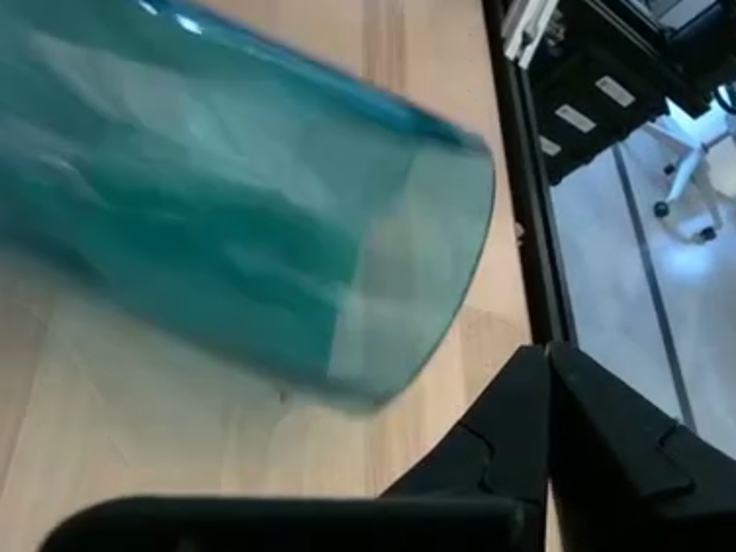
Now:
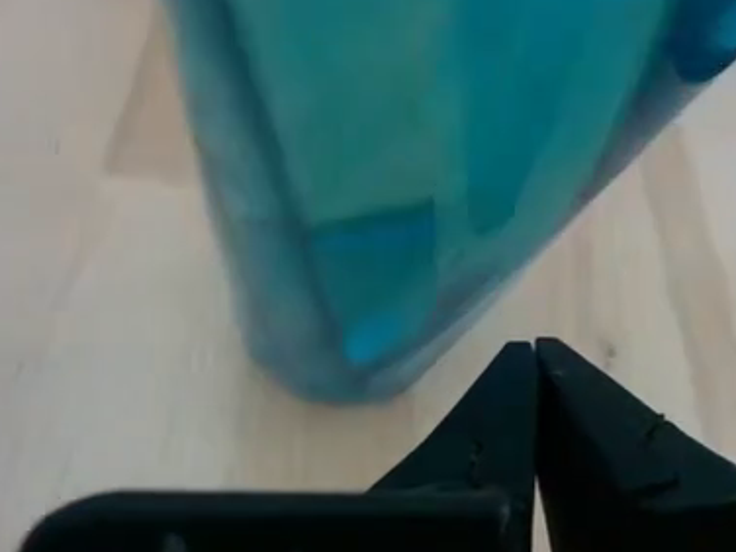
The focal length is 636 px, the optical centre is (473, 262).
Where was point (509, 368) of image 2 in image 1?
on the gripper
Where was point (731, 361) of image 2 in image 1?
[410, 412]
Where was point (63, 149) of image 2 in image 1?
out of view
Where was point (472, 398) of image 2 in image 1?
on the gripper
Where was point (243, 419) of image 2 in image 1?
out of view
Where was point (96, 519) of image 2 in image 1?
on the gripper
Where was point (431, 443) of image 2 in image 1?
on the gripper
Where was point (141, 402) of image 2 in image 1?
out of view
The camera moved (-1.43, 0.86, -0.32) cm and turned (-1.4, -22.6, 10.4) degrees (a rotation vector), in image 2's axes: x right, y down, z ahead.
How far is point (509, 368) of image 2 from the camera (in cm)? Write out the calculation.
Match in image 1: it moves with the camera, so can't triangulate
Depth by eye ≈ 9.0 cm
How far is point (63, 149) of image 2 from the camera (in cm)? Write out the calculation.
Match in image 1: out of view, so can't triangulate
Depth by eye ≈ 17.8 cm
